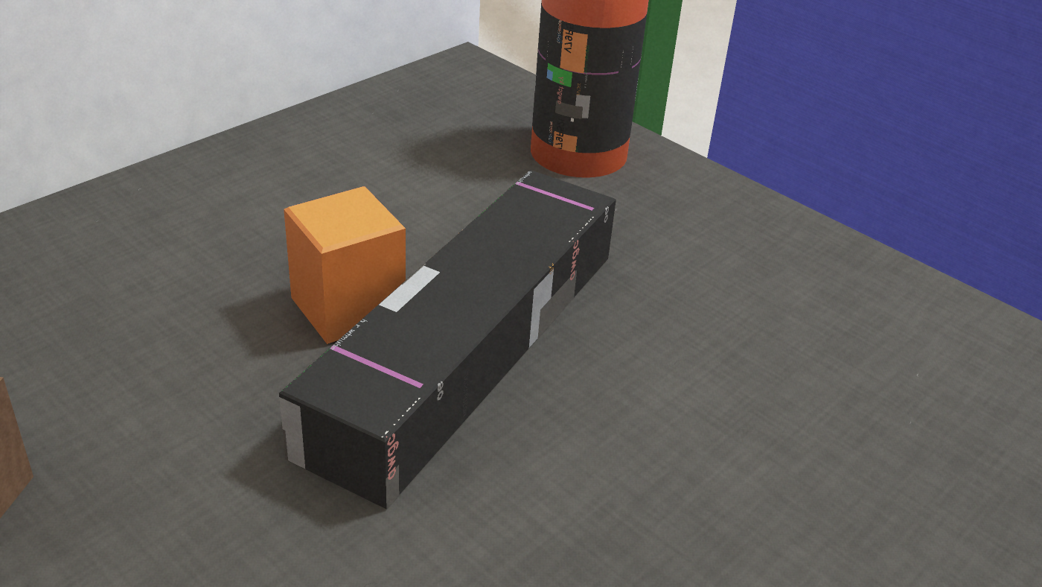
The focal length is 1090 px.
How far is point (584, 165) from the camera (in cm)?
57.6
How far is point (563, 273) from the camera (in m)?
0.471
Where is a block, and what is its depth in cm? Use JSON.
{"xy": [343, 258], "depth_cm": 43.7}
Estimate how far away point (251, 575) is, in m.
0.364
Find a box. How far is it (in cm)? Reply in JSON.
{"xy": [444, 338], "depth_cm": 41.3}
